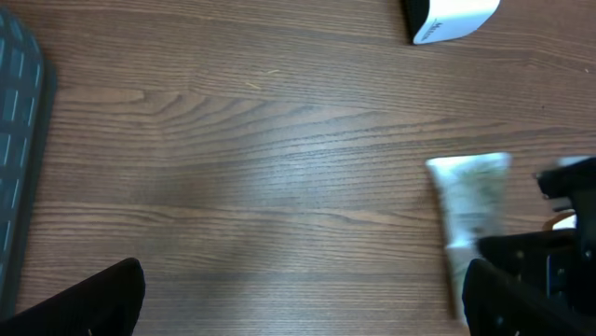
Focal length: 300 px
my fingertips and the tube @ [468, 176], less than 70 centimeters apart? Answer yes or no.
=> Yes
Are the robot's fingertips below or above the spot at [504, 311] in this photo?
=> Above
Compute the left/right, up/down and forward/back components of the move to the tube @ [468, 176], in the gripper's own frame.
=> 21.4 centimeters to the right, 10.4 centimeters down, 26.8 centimeters forward
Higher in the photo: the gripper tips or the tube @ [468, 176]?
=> The tube @ [468, 176]
